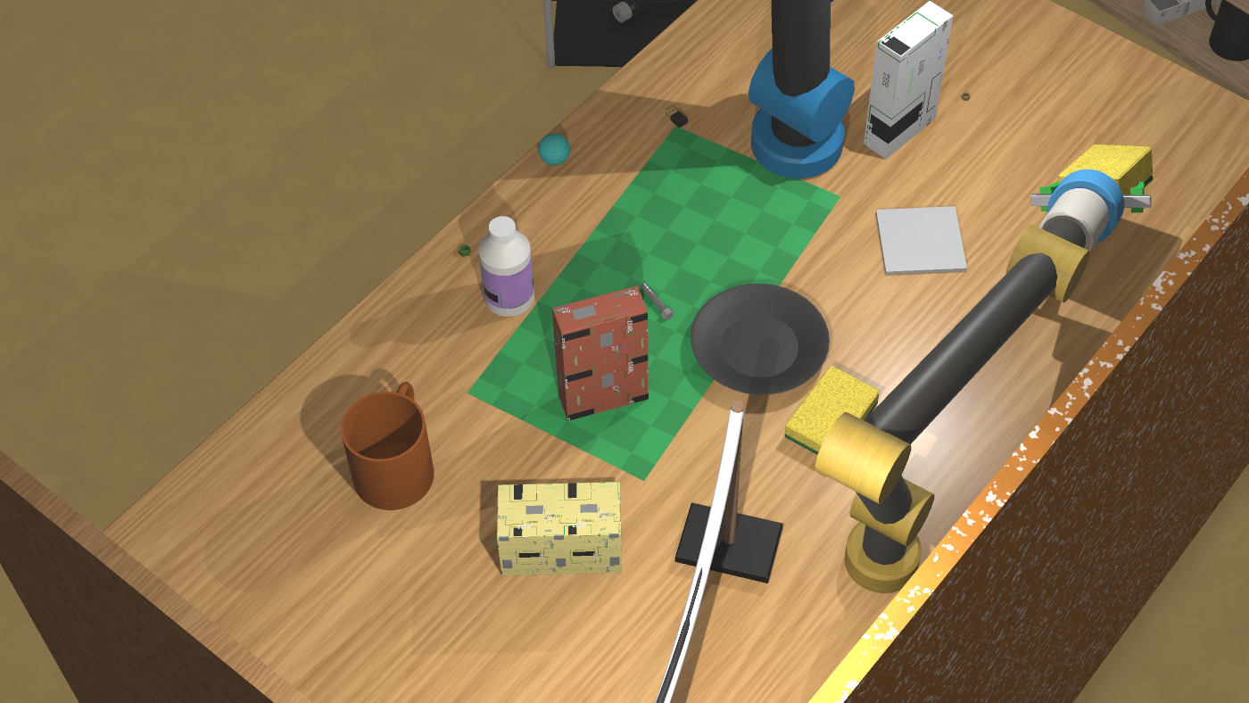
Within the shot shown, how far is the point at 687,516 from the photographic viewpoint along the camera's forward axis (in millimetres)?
2037

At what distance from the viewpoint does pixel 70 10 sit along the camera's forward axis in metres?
3.493

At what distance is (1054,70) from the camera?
2.437m

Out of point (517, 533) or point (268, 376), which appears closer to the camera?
point (517, 533)

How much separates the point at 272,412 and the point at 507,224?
0.341 meters

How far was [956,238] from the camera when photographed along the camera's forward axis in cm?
226.9

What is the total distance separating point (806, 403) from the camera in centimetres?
210.7

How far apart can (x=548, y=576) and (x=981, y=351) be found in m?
0.527

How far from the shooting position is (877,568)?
6.469ft

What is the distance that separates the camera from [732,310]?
86.78 inches

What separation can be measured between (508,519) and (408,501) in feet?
0.498

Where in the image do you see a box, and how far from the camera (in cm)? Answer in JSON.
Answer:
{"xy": [907, 78], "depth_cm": 225.8}

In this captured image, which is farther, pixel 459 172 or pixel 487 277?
pixel 459 172

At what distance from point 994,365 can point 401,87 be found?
153.2 centimetres

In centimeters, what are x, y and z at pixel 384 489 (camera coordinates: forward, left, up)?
(202.8, 25.8, -14.8)

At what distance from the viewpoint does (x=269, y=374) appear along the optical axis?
3.001 metres

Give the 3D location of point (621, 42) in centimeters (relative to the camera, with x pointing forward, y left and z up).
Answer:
(341.7, 0.6, 55.8)

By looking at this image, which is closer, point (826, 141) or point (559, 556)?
point (559, 556)
